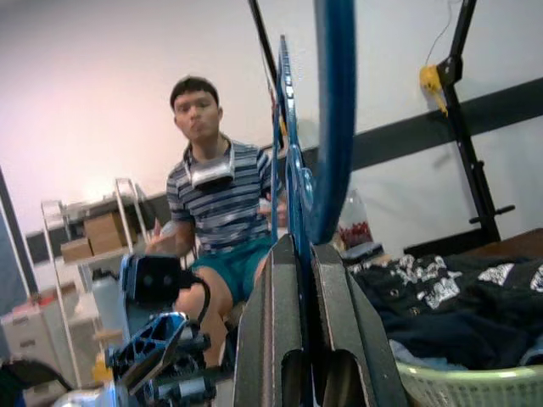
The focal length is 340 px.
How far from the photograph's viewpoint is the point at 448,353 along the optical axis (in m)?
0.369

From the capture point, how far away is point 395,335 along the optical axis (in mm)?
421

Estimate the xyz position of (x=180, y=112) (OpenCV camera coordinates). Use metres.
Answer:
(-0.325, -0.322, 1.270)

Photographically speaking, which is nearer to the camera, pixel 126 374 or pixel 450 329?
pixel 126 374

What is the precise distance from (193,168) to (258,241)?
36.7 cm

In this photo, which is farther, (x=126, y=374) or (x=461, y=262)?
(x=461, y=262)

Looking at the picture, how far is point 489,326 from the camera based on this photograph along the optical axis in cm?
37.3

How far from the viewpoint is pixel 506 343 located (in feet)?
1.166

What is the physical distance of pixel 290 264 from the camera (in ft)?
0.277

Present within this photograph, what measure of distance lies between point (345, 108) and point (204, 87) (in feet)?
4.265

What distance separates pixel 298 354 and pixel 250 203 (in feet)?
4.045

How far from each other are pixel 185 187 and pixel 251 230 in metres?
0.305

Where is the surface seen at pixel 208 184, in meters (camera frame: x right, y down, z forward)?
(-0.227, -0.057, 1.300)

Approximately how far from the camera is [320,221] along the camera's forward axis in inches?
2.61

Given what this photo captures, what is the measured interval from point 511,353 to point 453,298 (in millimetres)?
123

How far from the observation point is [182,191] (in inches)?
52.75

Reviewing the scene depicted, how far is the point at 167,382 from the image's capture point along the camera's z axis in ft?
0.763

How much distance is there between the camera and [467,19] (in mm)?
1475

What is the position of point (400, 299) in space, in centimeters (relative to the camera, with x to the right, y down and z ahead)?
(19.7, 14.9, 50.8)

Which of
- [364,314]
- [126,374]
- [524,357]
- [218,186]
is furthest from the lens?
[218,186]

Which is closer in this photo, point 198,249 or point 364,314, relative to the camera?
point 364,314

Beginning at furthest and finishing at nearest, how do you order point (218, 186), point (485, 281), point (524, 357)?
1. point (218, 186)
2. point (485, 281)
3. point (524, 357)
